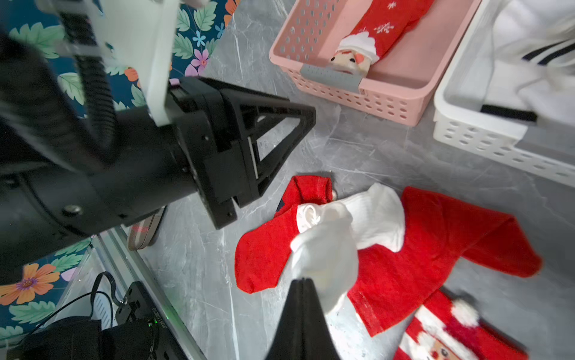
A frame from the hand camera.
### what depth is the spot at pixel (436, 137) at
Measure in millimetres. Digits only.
229

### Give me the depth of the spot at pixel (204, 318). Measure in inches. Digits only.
12.3

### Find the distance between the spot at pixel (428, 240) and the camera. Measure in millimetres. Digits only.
206

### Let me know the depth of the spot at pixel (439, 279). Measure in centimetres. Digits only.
19.7

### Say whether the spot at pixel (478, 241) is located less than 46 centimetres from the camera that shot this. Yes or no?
yes

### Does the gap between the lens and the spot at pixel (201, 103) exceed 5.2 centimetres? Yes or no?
yes

